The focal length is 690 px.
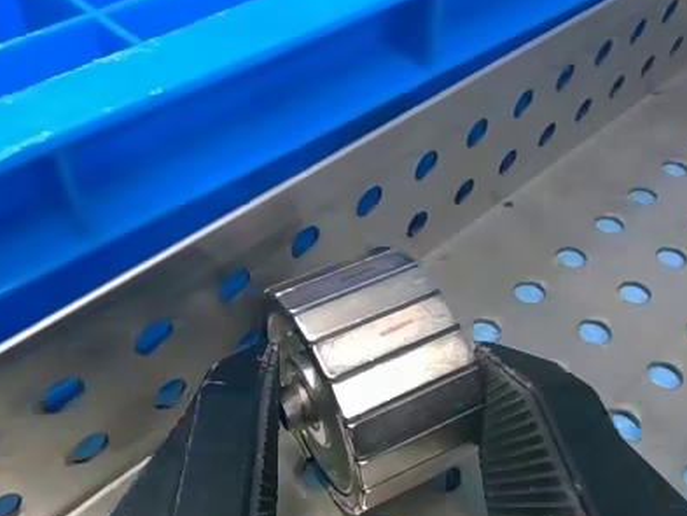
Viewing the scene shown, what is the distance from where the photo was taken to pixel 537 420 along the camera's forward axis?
7.8 cm

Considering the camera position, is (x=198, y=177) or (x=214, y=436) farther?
(x=198, y=177)

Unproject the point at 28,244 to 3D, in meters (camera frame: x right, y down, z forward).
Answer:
(-0.043, -0.002, 0.092)

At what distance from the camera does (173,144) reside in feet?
0.346

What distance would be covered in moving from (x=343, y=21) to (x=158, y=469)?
0.072 metres

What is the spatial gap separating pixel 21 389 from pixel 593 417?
69 millimetres

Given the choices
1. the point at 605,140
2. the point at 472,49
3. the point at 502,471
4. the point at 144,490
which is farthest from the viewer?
the point at 605,140

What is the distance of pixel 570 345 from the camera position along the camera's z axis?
0.141 metres

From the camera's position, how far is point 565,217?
6.59 inches

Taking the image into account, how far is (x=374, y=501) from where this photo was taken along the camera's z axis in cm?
9.3

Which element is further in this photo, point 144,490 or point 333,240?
point 333,240

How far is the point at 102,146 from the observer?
9.5cm

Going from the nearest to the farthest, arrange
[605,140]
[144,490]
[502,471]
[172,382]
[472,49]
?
1. [144,490]
2. [502,471]
3. [172,382]
4. [472,49]
5. [605,140]

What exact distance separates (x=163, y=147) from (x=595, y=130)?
0.129 m

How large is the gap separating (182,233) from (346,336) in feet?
0.106

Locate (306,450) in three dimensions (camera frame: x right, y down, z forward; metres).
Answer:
(-0.006, 0.031, 0.110)

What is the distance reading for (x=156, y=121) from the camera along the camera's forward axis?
101mm

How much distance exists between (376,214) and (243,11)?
0.042 meters

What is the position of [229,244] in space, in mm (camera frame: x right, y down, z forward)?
(-17, -2, 101)

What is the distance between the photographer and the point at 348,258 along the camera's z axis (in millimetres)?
127

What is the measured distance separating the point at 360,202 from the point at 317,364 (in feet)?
0.120

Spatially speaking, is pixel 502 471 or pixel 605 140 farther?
pixel 605 140

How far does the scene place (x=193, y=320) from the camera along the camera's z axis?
0.340 feet
